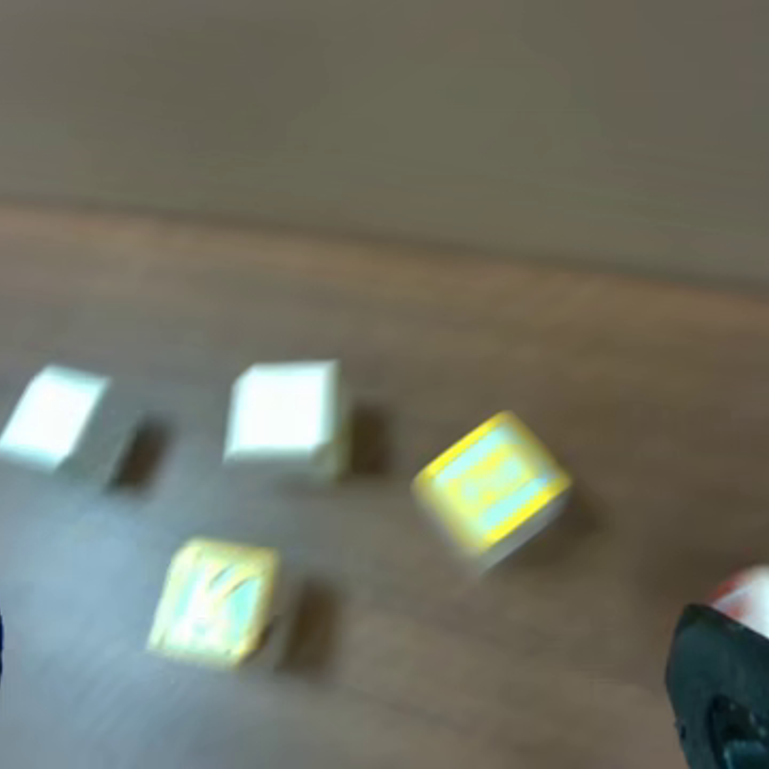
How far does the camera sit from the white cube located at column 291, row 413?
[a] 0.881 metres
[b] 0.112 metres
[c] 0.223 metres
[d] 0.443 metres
[c] 0.223 metres
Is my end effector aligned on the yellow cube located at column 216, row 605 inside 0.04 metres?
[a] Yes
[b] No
[b] No
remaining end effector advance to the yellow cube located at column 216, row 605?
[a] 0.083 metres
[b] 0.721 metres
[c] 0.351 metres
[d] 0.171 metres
[a] 0.083 metres
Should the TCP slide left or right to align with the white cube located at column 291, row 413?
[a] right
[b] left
[b] left
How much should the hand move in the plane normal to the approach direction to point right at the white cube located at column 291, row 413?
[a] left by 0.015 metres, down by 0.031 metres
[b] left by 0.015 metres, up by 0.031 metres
[a] left by 0.015 metres, down by 0.031 metres
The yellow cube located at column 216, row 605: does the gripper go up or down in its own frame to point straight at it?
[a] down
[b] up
[a] down
